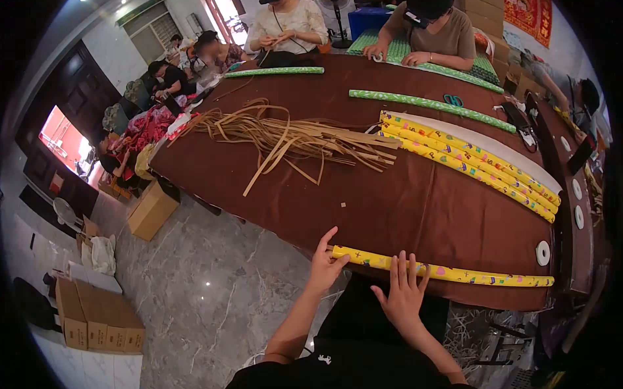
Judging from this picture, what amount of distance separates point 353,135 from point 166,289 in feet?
6.26

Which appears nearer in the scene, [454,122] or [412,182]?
[412,182]

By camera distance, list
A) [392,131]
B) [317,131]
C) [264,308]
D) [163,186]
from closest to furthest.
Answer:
[392,131], [317,131], [264,308], [163,186]

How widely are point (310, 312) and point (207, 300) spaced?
1.26m

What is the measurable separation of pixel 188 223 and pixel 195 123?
3.495ft

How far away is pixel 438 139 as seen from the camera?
47.4 centimetres

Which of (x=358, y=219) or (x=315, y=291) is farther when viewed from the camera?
(x=358, y=219)

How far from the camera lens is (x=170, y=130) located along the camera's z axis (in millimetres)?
871

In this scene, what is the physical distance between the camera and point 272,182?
580 mm

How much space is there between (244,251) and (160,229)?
1.14 meters

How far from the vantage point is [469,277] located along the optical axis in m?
0.32

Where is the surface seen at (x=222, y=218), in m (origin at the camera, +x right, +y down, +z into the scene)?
(-0.714, 0.194, 1.505)

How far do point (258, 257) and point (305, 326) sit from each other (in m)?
0.99

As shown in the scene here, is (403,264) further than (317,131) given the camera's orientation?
No

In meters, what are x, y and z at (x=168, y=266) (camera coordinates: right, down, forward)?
(-1.285, 0.654, 1.402)

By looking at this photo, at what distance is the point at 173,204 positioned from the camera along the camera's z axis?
1.58 m

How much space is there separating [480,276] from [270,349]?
50.2 cm

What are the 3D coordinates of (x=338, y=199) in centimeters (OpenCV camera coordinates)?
(6.9, 1.2, 51.2)

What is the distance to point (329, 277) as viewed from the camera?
15.10 inches

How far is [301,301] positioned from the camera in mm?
370

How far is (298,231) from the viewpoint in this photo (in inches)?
20.15

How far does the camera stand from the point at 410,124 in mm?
512

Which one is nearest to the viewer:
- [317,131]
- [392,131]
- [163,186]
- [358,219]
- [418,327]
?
[418,327]
